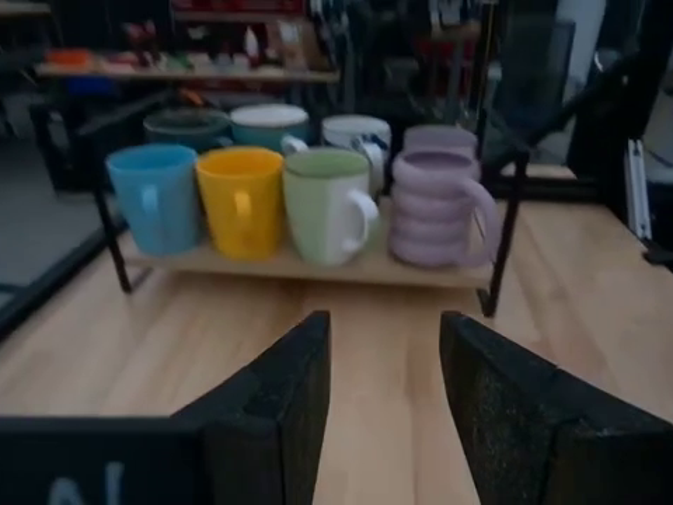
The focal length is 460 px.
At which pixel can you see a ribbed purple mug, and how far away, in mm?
[433, 208], 431 mm

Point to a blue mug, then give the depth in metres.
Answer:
(153,197), 0.438 metres

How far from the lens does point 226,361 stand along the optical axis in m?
0.42

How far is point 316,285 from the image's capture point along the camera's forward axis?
52.4 centimetres

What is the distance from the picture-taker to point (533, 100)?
3.19m

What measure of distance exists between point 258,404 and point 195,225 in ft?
1.50

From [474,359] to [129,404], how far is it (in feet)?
1.20

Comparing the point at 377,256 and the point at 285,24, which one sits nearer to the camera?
the point at 377,256

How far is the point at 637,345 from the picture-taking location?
435mm

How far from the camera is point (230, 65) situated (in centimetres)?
290.0

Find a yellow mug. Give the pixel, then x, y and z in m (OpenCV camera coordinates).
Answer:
(241, 201), at (-0.090, -0.049, 0.438)

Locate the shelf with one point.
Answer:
(307,267)

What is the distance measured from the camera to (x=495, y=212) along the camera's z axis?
39.9 centimetres

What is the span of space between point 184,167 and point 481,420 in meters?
0.43

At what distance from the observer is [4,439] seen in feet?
0.12

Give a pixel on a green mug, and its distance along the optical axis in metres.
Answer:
(328, 204), 0.418 metres

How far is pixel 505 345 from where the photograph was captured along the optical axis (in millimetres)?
84

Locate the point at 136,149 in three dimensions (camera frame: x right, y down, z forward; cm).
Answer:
(-21.8, -11.3, 50.4)

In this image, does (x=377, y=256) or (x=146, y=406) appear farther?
(x=377, y=256)

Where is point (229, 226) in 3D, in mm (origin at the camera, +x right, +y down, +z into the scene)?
(-107, -26, 457)

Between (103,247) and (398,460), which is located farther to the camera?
(103,247)

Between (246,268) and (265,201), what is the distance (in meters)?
0.08
